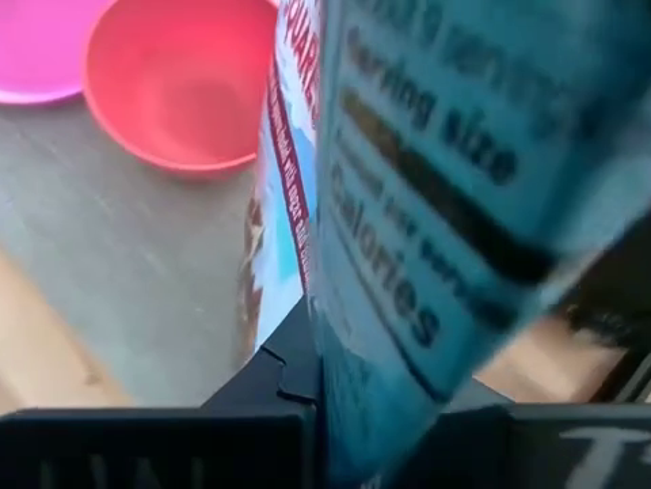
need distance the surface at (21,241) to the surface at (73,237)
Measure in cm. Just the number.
3.6
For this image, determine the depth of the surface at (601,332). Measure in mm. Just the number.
334
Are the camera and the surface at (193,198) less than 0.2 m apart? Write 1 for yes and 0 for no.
0
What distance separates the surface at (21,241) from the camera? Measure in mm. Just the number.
296
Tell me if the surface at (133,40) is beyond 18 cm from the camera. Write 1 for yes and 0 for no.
1
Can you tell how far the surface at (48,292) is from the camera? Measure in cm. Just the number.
29.3
